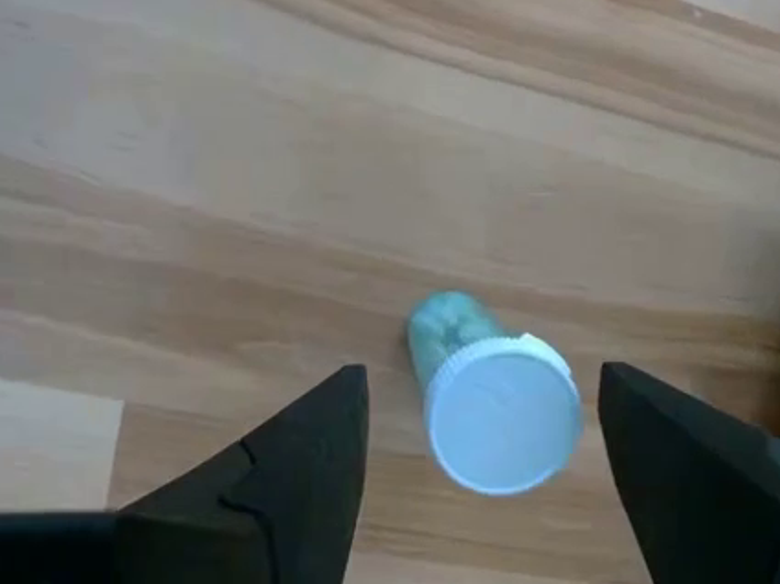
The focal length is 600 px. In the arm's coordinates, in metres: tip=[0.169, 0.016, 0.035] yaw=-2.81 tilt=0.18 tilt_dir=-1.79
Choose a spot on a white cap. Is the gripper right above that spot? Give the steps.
White cap: pixel (500, 414)
Where the gripper would land: (496, 387)
Offset right in the image ≈ -0.001 m
Offset up in the image ≈ -0.001 m
Image right, in the arm's axes = (cos(yaw), sin(yaw)) = (cos(-2.81), sin(-2.81)) = (-0.946, -0.326)
Image up, in the arm's axes = (-sin(yaw), cos(yaw)) = (0.326, -0.946)
Move = offset right × image right + offset up × image up = -0.001 × (-0.946, -0.326) + (-0.001) × (0.326, -0.946) = (0.001, 0.001) m
Target = tip + move = (0.169, 0.016) + (0.001, 0.001) = (0.170, 0.017) m
Distance to move = √(0.001² + 0.001²) = 0.001 m
Lined up (within 0.02 m)? 0.001 < 0.02, so yes
